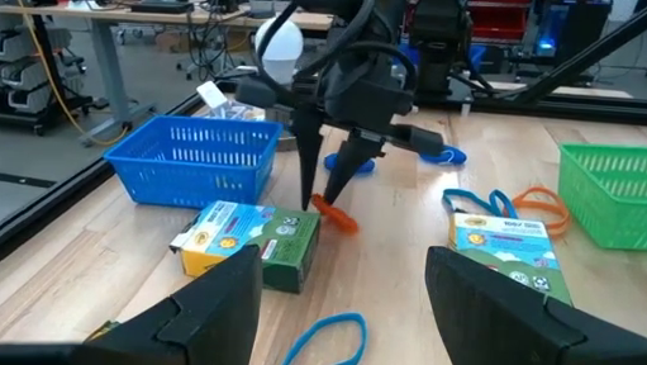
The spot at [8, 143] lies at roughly 2.44 m from the camera.
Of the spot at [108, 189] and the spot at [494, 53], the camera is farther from the spot at [494, 53].
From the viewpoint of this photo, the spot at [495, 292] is 0.08 m away.
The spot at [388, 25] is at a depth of 0.32 m.
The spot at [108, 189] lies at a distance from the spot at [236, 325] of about 0.42 m.
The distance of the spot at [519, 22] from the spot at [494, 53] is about 0.46 m.
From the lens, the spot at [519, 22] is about 3.73 m away.
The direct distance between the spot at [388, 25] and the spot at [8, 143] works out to 2.91 m.
